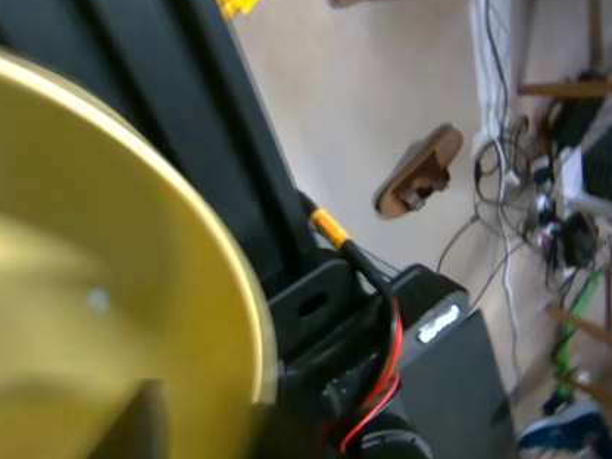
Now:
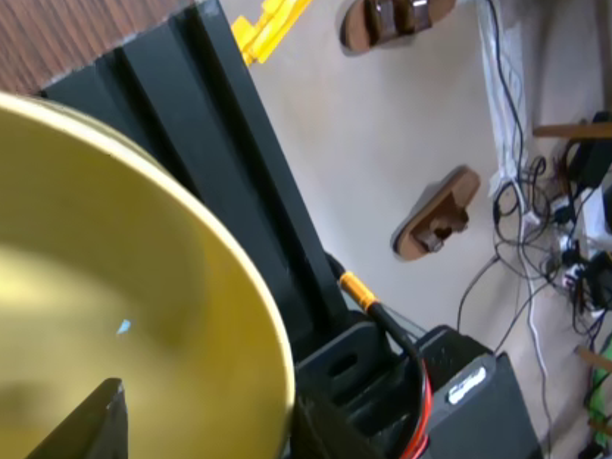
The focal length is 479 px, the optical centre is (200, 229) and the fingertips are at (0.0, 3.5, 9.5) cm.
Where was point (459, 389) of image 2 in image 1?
[431, 327]
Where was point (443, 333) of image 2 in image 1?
[417, 272]
